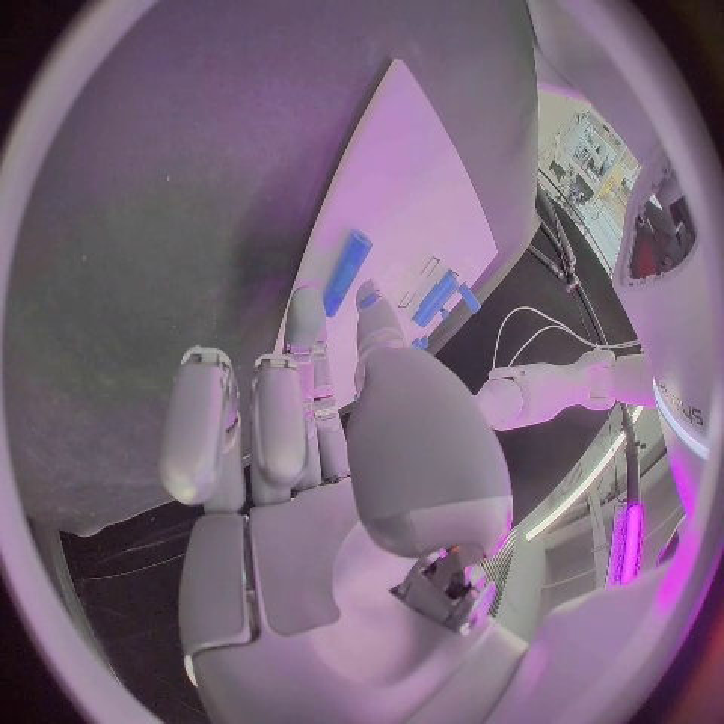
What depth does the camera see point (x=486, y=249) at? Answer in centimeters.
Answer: The depth is 26.4 centimeters.
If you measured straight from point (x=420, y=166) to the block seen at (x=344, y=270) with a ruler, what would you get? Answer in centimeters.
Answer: roughly 7.1 centimeters
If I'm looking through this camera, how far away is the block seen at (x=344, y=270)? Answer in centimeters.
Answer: The depth is 11.4 centimeters.
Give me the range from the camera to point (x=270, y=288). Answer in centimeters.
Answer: The depth is 11.4 centimeters.
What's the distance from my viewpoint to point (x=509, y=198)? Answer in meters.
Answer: About 0.188 meters.
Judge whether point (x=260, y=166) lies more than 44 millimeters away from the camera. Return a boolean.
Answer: True
